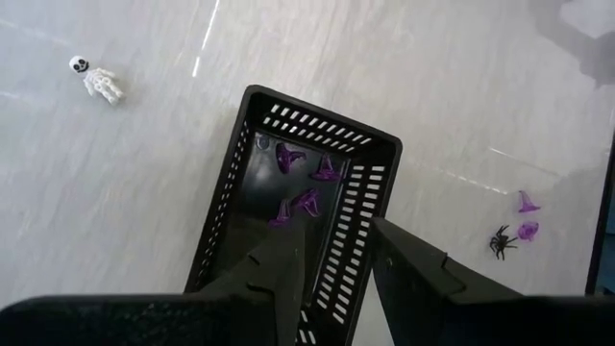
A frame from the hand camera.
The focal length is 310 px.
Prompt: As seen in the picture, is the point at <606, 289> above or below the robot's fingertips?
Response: Below

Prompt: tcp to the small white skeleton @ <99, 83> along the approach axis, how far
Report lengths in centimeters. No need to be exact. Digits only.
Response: 11

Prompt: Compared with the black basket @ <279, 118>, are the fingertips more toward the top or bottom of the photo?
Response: Bottom

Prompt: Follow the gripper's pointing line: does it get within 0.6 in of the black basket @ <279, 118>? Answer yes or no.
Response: No

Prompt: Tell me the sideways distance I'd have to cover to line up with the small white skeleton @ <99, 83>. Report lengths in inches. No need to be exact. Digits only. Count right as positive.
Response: -6

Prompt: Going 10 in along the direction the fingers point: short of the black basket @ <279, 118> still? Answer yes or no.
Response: No

